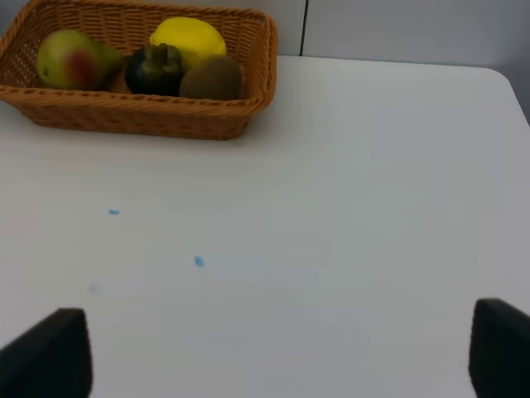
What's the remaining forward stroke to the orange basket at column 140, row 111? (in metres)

~0.414 m

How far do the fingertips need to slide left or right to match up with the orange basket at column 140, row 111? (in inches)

left 5.1 in

